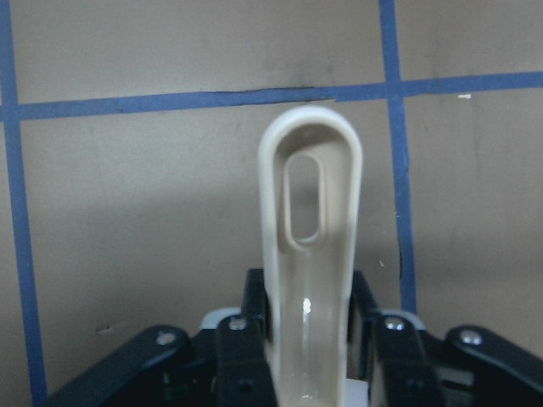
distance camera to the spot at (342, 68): 250 millimeters.
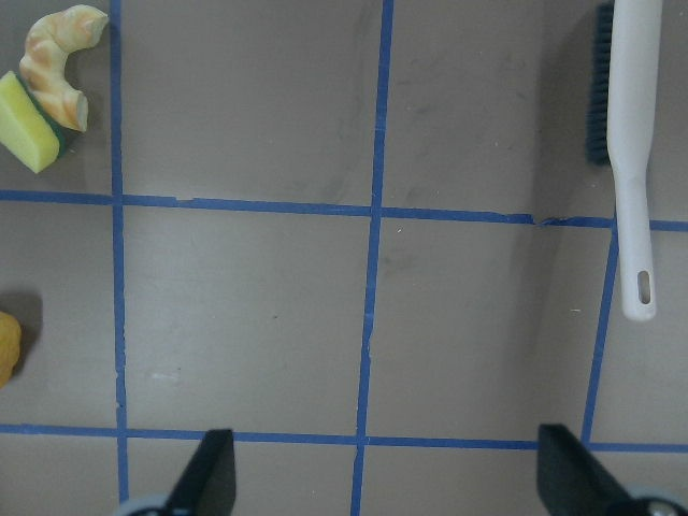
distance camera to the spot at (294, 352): 504 millimeters.
